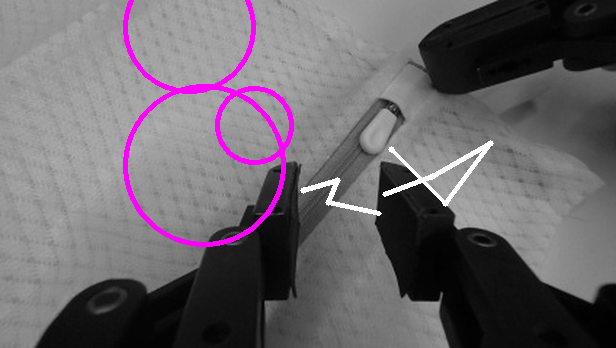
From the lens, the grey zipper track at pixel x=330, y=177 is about 0.128 metres away.
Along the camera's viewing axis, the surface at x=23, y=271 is 0.106 metres out.
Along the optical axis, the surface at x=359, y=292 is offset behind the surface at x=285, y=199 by 0.040 metres.
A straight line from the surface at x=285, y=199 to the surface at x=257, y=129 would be 0.065 metres long.
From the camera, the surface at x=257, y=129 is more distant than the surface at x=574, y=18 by 0.045 metres.
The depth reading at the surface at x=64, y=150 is 0.123 metres.
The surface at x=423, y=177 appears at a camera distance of 0.137 metres.
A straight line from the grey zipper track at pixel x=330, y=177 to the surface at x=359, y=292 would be 0.045 metres long.
